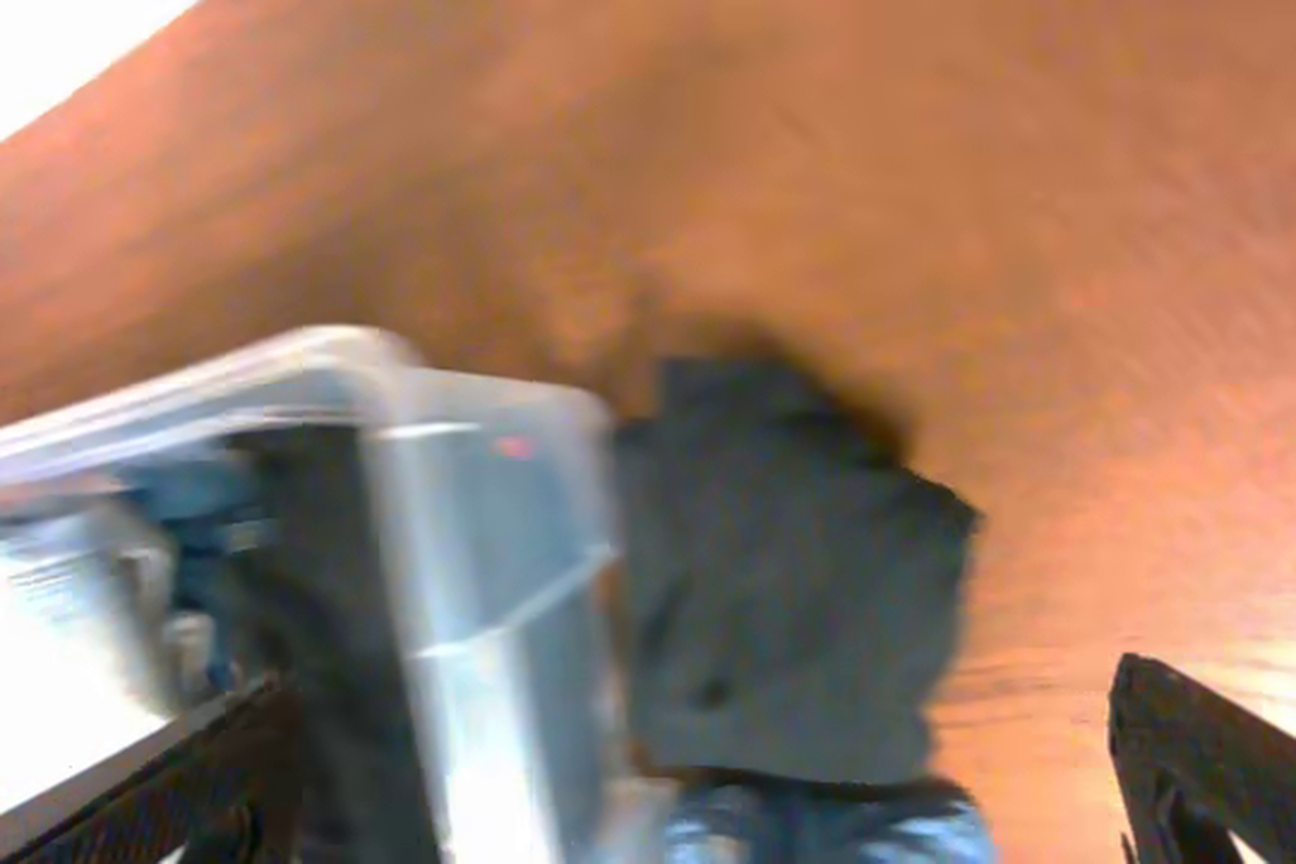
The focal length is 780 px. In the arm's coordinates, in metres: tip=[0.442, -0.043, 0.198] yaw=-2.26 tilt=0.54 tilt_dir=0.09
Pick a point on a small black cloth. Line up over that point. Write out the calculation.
Small black cloth: pixel (795, 541)
Where the gripper would land: (877, 525)
Error right in the picture ≈ -0.025 m
Error up in the picture ≈ -0.008 m
Picture right, in the arm's axes = (cos(yaw), sin(yaw)) = (cos(-2.26), sin(-2.26)) = (-0.636, -0.772)
Picture up, in the arm's axes = (-sin(yaw), cos(yaw)) = (0.772, -0.636)
Move = error right * picture right + error up * picture up = -0.025 * (-0.636, -0.772) + (-0.008) * (0.772, -0.636) = (0.010, 0.024) m
New position = tip + move = (0.442, -0.043) + (0.010, 0.024) = (0.452, -0.019) m
Distance to move = sqrt(0.010^2 + 0.024^2) = 0.026 m
Lined up to begin with (within 0.02 m)? 0.026 >= 0.02, so no
